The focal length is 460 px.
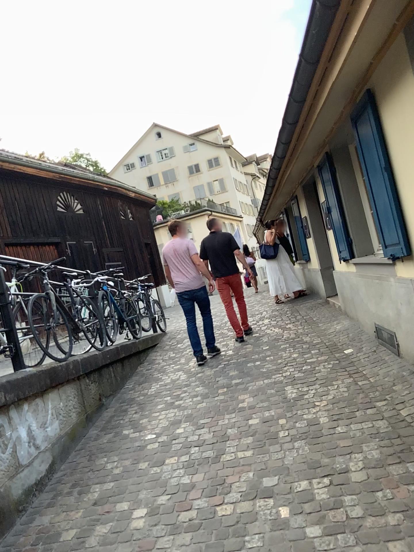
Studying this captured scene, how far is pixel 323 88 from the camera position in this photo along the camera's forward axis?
11.5ft

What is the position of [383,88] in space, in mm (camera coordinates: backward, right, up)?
(-3012, 1155, 1220)

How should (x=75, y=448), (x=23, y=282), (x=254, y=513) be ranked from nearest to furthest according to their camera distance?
(x=254, y=513), (x=75, y=448), (x=23, y=282)

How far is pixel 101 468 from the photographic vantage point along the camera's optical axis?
345cm

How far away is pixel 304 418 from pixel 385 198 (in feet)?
5.87

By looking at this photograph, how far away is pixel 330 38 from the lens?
2.88 metres

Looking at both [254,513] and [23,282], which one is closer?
[254,513]

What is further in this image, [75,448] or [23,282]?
[23,282]

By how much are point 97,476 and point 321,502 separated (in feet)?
5.52

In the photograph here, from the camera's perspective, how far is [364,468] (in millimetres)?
2658

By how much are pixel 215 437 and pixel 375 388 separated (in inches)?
53.4

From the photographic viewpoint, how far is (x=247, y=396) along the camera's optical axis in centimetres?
423

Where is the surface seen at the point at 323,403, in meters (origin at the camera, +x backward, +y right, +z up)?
(-3.67, 0.92, -1.03)

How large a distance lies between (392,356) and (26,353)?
11.0 feet

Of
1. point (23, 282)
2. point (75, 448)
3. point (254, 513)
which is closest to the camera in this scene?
point (254, 513)

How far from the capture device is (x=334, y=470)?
2703mm

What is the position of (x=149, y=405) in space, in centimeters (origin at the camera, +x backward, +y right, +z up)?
(-460, -59, -131)

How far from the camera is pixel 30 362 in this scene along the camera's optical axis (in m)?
3.81

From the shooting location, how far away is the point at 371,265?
171 inches

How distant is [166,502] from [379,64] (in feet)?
10.1

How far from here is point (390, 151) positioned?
3.20 meters

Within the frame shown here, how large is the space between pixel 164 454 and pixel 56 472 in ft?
2.82
